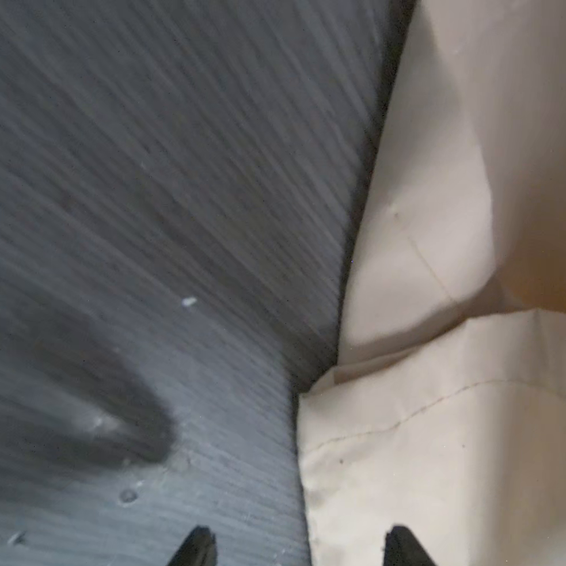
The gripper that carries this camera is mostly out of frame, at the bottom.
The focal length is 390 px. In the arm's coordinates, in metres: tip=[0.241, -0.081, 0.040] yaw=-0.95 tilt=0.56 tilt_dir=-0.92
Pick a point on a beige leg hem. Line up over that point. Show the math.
Beige leg hem: at (418, 430)
Spot straight below the gripper: (238, 472)
Error right in the picture ≈ 0.055 m
Error up in the picture ≈ 0.005 m
Picture right, in the arm's axes = (cos(yaw), sin(yaw)) = (cos(-0.95), sin(-0.95)) = (0.582, -0.813)
Picture up, in the arm's axes = (-sin(yaw), cos(yaw)) = (0.813, 0.582)
Move = error right * picture right + error up * picture up = 0.055 * (0.582, -0.813) + 0.005 * (0.813, 0.582) = (0.036, -0.042) m
Goal = tip + move = (0.241, -0.081) + (0.036, -0.042) = (0.277, -0.123) m
Length of the move = sqrt(0.036^2 + (-0.042)^2) = 0.055 m
Lined up before moving (within 0.02 m)? 0.055 >= 0.02, so no
